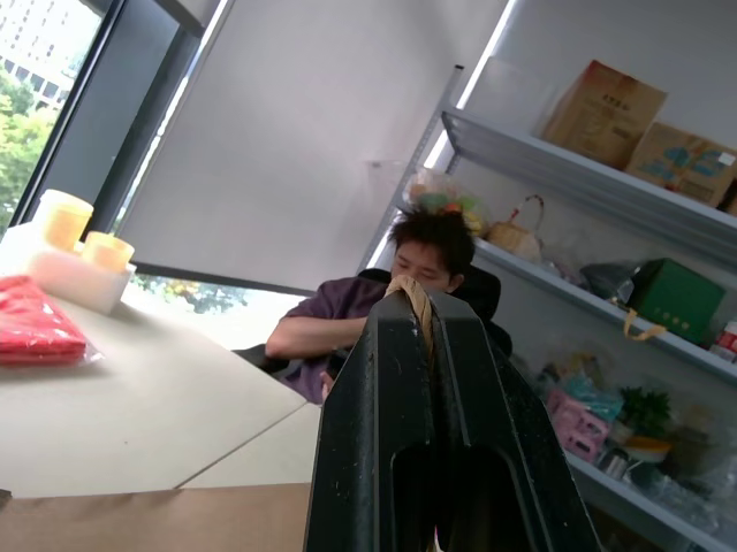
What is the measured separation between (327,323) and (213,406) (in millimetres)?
534

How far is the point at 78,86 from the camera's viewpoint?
0.94 meters

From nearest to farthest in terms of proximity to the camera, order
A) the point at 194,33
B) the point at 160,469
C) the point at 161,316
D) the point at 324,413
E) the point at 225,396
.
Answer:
the point at 324,413 < the point at 160,469 < the point at 225,396 < the point at 161,316 < the point at 194,33

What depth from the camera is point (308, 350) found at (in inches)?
41.39

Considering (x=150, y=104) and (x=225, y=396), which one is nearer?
(x=225, y=396)

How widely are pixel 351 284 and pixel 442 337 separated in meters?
1.06

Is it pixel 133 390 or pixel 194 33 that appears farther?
pixel 194 33

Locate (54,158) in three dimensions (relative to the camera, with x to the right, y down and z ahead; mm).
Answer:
(-656, -249, 937)

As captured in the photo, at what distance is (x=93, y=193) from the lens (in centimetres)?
92.3

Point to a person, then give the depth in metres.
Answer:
(333,301), 1.106 metres

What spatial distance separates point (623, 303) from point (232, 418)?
134.0 centimetres

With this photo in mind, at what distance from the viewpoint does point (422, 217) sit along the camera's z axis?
1.07 m

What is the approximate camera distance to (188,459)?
416mm

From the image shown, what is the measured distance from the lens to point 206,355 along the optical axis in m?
0.65

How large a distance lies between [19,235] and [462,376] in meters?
0.67

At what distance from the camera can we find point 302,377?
1001 mm

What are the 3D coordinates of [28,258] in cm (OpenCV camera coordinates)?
(-41.6, -2.2, 54.8)

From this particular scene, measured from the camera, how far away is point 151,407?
460 millimetres
